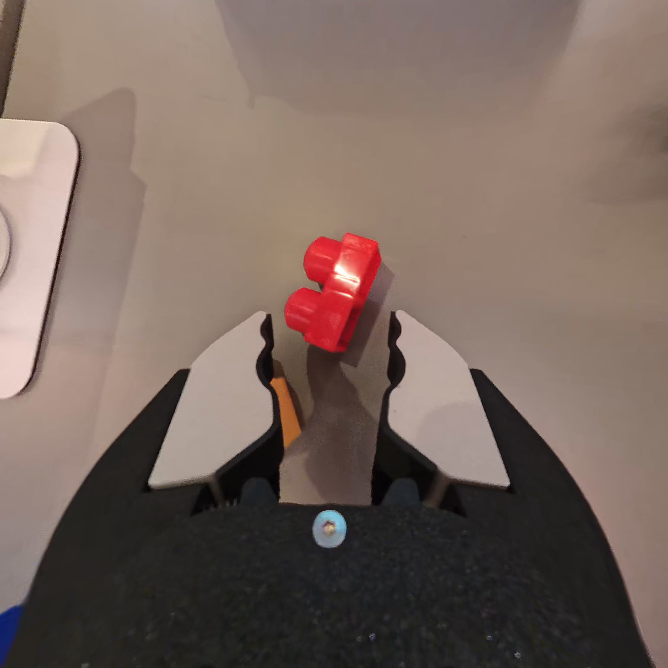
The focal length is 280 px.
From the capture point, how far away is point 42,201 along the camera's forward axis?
225 mm

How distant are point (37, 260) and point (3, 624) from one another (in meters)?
0.266

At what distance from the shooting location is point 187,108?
8.24 inches

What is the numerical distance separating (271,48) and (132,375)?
256 mm

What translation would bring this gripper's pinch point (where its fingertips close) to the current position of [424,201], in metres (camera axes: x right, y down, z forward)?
(0.058, -0.073, 0.032)

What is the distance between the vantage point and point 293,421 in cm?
17.6

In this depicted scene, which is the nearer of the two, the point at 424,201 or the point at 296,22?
the point at 424,201

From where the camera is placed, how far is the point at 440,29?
17.7 centimetres

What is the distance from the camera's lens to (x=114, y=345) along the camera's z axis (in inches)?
8.35

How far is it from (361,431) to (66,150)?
1.028 feet

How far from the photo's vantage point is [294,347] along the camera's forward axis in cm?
18.7

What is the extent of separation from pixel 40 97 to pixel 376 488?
405 mm

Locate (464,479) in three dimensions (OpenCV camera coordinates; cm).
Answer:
(2.8, 3.1, 6.0)

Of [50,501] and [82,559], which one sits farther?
[50,501]

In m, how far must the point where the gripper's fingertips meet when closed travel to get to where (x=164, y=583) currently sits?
0.114

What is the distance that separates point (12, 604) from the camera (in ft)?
0.711

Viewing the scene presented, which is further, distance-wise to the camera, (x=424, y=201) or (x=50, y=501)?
(x=50, y=501)

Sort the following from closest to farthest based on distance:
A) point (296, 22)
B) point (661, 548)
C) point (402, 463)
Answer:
point (402, 463) → point (661, 548) → point (296, 22)

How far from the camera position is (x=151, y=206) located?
212mm

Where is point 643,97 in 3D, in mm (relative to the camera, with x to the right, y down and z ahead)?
(171, -131, 155)

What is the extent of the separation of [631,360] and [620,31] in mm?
186

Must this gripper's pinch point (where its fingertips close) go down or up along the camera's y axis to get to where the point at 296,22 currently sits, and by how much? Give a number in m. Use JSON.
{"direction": "up", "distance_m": 0.208}

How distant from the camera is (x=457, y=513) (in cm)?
5.9

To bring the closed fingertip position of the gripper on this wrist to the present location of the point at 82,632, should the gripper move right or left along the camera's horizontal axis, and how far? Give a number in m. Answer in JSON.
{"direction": "left", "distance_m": 0.034}

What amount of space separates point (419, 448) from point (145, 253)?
0.234 meters

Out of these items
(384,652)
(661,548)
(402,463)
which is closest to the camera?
(384,652)

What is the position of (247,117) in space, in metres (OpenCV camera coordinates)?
(-0.061, -0.155, 0.200)
